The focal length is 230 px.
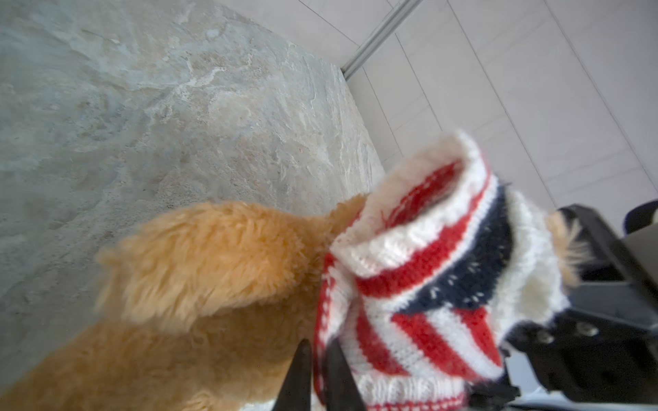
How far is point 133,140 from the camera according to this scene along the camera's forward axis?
259mm

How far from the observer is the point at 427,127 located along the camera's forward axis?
66.9 cm

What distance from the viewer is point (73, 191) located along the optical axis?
211mm

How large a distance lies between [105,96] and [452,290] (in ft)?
1.210

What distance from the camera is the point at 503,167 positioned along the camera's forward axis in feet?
1.887

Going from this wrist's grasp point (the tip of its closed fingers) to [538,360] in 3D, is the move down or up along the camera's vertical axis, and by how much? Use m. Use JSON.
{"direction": "down", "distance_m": 0.035}

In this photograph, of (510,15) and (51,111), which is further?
(510,15)

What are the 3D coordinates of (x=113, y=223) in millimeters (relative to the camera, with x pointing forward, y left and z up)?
(222, 197, -3)

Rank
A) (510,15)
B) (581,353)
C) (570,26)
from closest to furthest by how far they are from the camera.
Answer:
(581,353) < (570,26) < (510,15)

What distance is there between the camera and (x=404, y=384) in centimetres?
8.7

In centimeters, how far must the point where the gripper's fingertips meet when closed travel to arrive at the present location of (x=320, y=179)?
39.0

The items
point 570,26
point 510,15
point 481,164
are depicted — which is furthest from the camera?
point 510,15

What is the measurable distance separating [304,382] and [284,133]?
0.426m

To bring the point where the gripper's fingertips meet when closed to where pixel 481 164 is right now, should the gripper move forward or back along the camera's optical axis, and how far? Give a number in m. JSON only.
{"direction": "back", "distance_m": 0.018}

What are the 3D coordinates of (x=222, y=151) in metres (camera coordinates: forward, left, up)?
(0.333, 0.138, 0.091)

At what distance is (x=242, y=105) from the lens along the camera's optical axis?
1.290 feet

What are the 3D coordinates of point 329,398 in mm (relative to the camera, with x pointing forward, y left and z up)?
(65, -3, -47)

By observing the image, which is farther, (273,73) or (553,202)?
(553,202)

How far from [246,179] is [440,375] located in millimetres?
319

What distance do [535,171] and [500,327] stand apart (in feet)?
2.115

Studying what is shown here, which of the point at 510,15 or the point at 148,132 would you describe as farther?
the point at 510,15

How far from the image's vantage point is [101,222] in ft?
0.709

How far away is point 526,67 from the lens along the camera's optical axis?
521 millimetres

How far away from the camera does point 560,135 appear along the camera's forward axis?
0.506 m

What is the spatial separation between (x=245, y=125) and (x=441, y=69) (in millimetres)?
571

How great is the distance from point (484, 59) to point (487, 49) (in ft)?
0.061

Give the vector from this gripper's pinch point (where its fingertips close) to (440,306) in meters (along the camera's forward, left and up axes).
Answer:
(-0.012, -0.045, 0.022)
